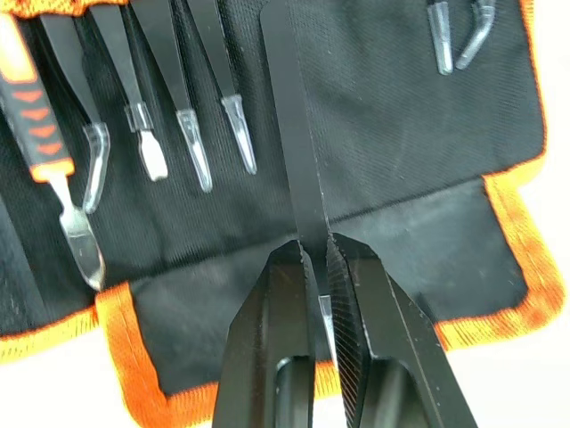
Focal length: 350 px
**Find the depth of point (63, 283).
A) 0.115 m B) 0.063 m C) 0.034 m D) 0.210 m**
A

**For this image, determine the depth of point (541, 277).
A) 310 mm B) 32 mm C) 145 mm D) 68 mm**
C

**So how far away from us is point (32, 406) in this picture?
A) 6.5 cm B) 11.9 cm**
B

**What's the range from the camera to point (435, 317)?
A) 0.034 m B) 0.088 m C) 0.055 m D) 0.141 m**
D

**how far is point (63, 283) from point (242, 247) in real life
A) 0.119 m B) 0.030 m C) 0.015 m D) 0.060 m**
D

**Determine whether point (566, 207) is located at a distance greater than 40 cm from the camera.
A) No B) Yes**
A

